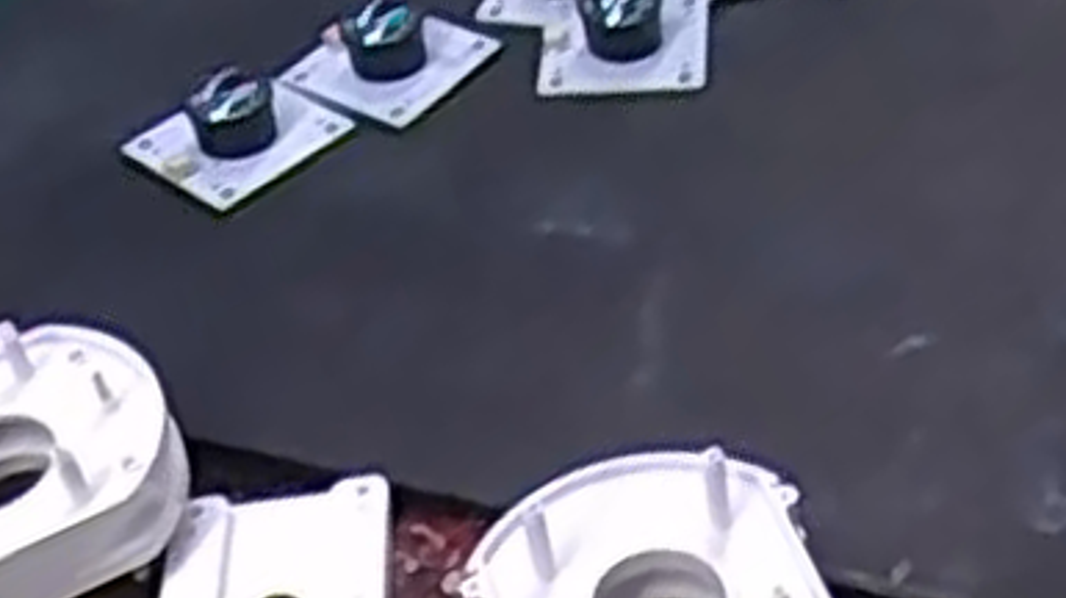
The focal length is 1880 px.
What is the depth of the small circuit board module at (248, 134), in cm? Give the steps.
Endpoints: (121, 154), (353, 120)
Real size ≈ 6.0 cm
Size in pixels = √((353 - 121)² + (154 - 120)²) = 234 px
Depth = focal length · real size / size in pixels = 1880 · 6.0 / 234 = 48.2 cm
